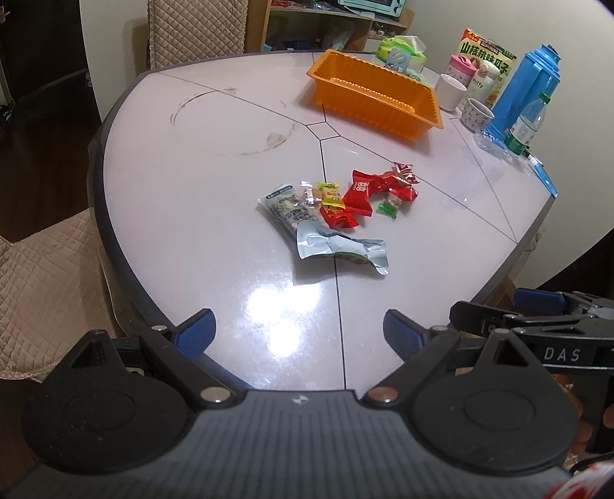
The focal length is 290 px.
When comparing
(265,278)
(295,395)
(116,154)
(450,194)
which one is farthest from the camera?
(450,194)

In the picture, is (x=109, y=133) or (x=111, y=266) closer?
(x=111, y=266)

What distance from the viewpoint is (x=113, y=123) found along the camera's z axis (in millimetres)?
409

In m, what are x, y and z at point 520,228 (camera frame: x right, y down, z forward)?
(0.463, -0.031, 0.471)

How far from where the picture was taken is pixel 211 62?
577mm

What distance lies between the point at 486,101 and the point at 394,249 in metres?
0.71

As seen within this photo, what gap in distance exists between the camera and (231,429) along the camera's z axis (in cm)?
4.8

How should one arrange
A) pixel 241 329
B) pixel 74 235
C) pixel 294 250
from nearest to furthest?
pixel 241 329
pixel 294 250
pixel 74 235

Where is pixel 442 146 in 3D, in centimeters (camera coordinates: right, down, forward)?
(31.4, -21.3, 55.2)

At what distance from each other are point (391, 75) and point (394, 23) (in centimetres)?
105.2

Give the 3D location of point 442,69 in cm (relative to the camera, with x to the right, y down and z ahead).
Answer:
(78.4, -95.7, 122.7)

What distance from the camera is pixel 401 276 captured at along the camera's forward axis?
35.0cm

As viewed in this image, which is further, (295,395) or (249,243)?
(249,243)

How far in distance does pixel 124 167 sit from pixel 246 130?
0.680 feet

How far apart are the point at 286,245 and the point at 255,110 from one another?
290 millimetres

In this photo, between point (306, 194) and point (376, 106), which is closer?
point (306, 194)

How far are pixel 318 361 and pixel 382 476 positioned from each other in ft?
0.83

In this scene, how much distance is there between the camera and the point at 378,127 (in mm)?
529

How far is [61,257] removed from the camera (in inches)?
22.38

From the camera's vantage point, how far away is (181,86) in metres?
0.50

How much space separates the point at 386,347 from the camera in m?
0.30

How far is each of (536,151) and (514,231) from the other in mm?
859

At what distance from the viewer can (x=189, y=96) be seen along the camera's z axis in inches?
18.92
